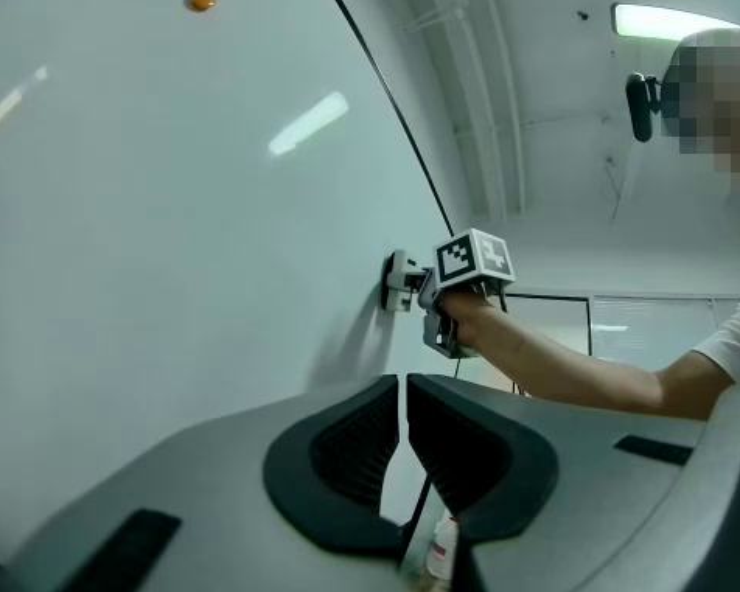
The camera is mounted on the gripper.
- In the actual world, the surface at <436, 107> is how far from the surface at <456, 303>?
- Around 6.6 feet.
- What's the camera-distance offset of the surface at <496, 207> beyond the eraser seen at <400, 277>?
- Around 6.2 feet.
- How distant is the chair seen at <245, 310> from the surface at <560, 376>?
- Not in frame.
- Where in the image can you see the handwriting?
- No handwriting in view.
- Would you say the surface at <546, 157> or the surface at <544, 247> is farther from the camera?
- The surface at <544, 247>.
